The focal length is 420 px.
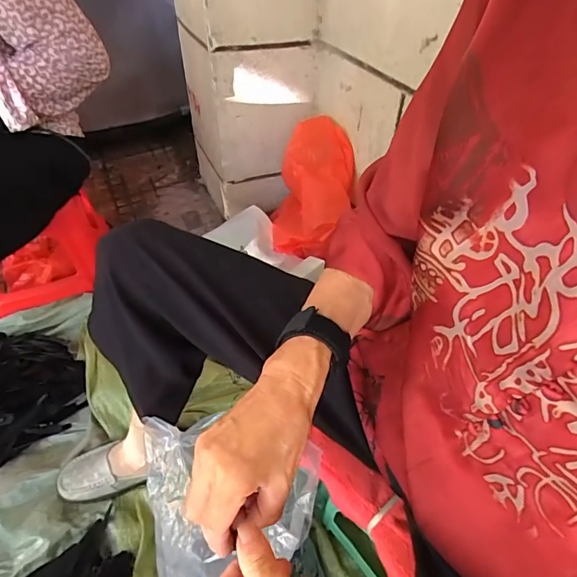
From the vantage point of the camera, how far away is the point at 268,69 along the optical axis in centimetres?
87.6

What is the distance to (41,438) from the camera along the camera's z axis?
0.728m

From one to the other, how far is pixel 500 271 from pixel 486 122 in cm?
8.1

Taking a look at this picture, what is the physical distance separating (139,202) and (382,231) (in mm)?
1027

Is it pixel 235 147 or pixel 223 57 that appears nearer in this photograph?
pixel 223 57

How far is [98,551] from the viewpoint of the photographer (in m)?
0.594

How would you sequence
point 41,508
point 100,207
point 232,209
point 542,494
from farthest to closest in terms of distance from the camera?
point 100,207
point 232,209
point 41,508
point 542,494

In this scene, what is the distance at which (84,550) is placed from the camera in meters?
0.597

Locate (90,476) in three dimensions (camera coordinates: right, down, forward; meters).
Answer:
(-0.301, 0.286, 0.647)

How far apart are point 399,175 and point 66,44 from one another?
56.3cm

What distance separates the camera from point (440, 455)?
30.9 centimetres

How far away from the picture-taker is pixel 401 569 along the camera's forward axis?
405 millimetres

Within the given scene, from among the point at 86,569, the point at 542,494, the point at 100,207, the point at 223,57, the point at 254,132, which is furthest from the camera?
the point at 100,207

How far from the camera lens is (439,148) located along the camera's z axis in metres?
0.241

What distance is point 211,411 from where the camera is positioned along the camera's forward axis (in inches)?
28.32

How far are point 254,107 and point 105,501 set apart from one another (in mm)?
802

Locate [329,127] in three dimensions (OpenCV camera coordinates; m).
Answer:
(0.089, -0.346, 0.912)

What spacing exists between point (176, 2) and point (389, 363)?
1.026 meters

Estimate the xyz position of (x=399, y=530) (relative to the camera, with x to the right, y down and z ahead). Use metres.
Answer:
(0.111, 0.242, 0.421)

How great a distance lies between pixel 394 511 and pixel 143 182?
1.148 metres

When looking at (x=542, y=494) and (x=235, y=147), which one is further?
(x=235, y=147)

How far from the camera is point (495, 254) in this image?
0.239m

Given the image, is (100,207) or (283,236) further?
(100,207)
